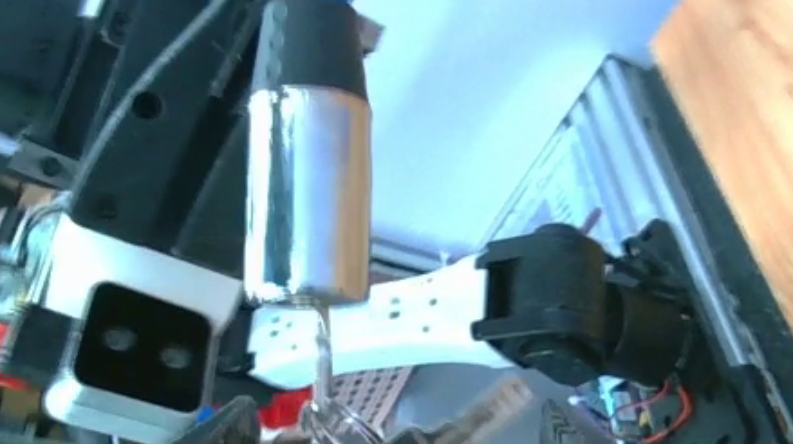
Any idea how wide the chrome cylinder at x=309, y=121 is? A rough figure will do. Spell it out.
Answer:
Two centimetres
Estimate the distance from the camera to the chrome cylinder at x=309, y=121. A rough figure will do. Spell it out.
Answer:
Fourteen centimetres
